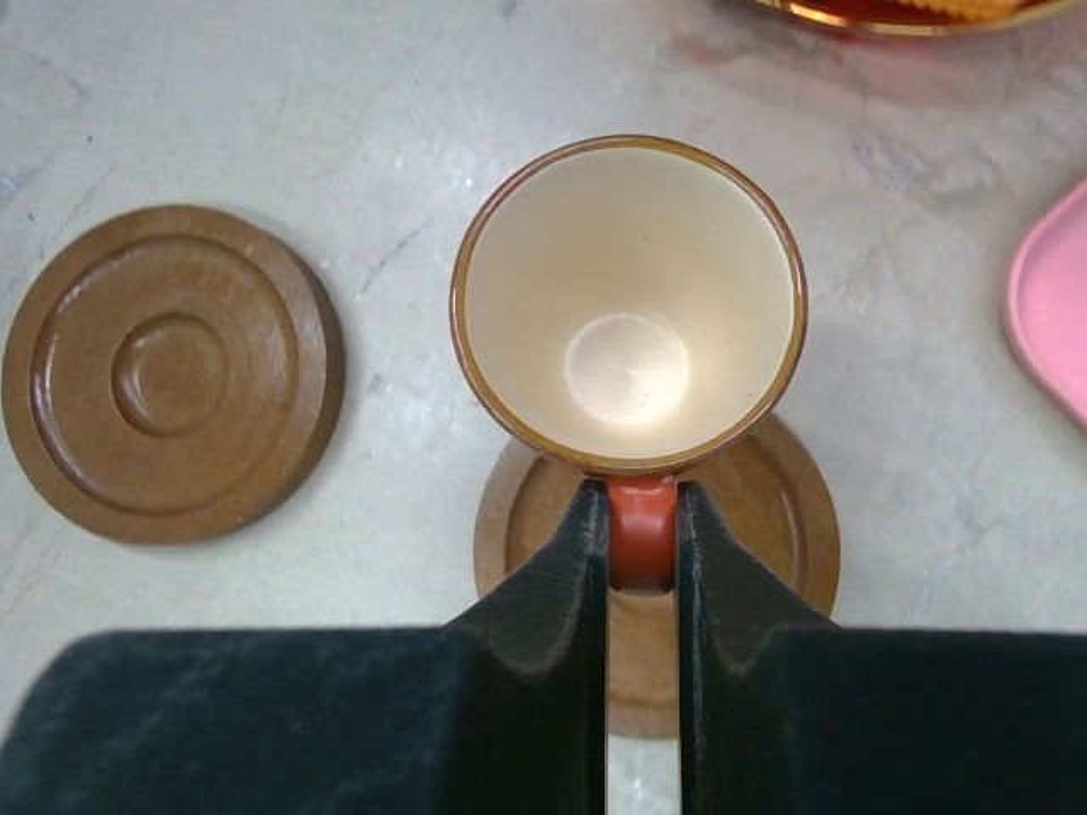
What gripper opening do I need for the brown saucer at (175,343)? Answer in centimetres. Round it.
About 11 cm across.
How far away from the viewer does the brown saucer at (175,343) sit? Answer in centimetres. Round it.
Looks like 24 cm.
